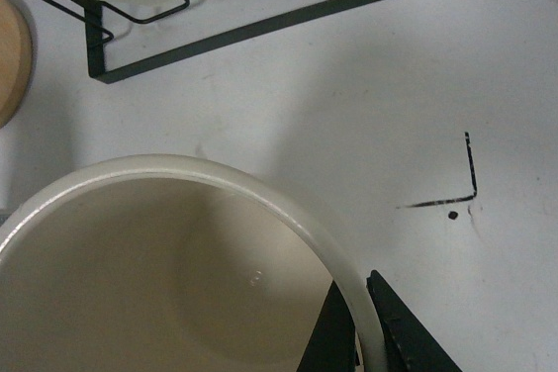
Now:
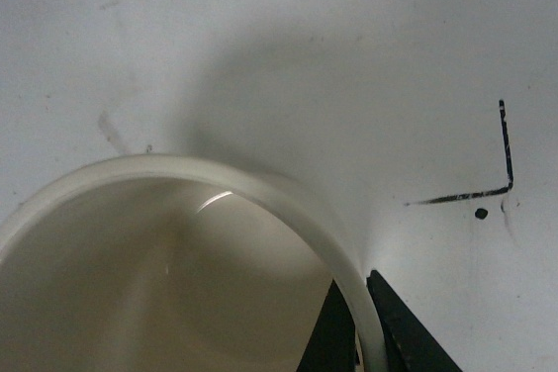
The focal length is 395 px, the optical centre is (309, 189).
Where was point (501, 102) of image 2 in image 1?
[466, 133]
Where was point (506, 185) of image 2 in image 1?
[471, 194]
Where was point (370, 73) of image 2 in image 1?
[372, 115]
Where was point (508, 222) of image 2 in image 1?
[473, 222]
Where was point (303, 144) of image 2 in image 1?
[325, 165]
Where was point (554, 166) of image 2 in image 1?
[508, 180]
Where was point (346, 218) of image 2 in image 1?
[354, 217]
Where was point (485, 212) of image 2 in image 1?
[456, 214]
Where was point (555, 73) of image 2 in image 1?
[507, 112]
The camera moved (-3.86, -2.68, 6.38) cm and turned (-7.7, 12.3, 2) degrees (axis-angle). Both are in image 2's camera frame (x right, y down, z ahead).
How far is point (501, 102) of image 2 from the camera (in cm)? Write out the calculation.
Same point in image 1: (466, 133)
Lens distortion: small
With the camera's turn undone = (466, 133) rotated by (7.7, -12.3, -2) degrees = (374, 78)
Parallax in x = 374 - 501 = -127 px
Pixels from centre = 374 - 309 = 65 px
Depth = (focal length × move right - pixels from centre × move ahead) / parallax = (395 × (-3.86) - 65 × 6.38) / (-127) = (-1524.7 - 414.7) / (-127) = -1939.4 / (-127) = 15.3 cm
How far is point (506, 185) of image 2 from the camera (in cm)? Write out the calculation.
Same point in image 1: (471, 194)
Lens distortion: small
With the camera's turn undone = (471, 194) rotated by (7.7, -12.3, -2) degrees = (379, 138)
Parallax in x = 379 - 506 = -127 px
Pixels from centre = 379 - 309 = 70 px
Depth = (focal length × move right - pixels from centre × move ahead) / parallax = (395 × (-3.86) - 70 × 6.38) / (-127) = (-1524.7 - 446.6) / (-127) = -1971.3 / (-127) = 15.5 cm
